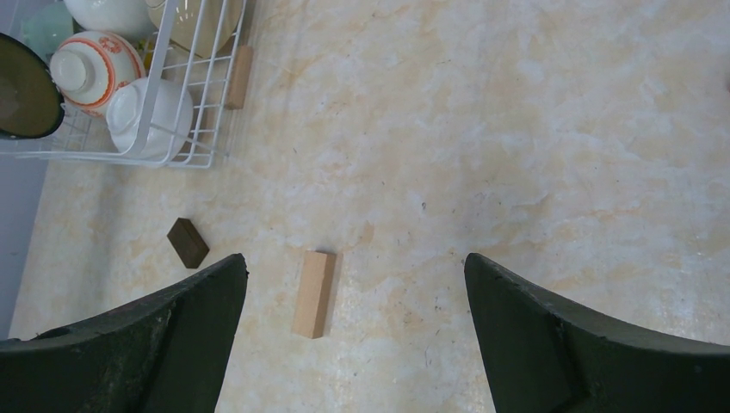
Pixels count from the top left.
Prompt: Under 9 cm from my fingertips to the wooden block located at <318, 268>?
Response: No.

